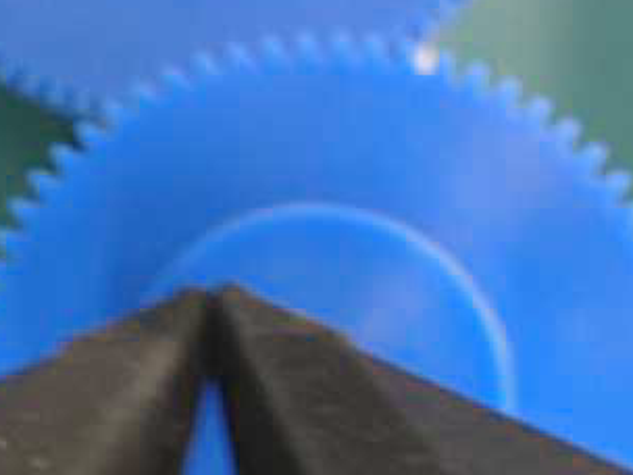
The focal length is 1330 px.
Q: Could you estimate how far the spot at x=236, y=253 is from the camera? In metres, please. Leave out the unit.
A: 0.157
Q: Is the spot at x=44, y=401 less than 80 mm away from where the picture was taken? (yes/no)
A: No
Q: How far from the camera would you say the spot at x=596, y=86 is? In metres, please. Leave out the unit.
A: 0.242
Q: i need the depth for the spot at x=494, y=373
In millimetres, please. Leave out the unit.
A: 157
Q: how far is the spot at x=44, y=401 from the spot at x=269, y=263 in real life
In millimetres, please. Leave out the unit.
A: 52
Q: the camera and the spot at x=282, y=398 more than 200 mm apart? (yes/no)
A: No
